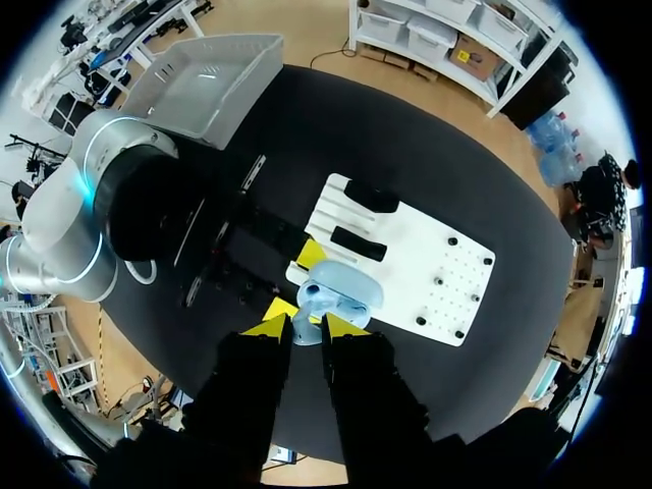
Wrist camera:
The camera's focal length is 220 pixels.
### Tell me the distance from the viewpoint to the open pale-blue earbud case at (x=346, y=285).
It's roughly 11.9 cm from the lens.

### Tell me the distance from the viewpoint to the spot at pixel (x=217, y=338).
It's roughly 28.8 cm from the lens.

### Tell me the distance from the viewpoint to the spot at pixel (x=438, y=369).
It's roughly 25.6 cm from the lens.

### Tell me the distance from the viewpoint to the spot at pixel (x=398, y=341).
It's roughly 26.8 cm from the lens.

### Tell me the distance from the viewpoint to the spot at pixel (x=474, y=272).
It's roughly 25.8 cm from the lens.

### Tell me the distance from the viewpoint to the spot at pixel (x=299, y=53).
It's roughly 117.2 cm from the lens.

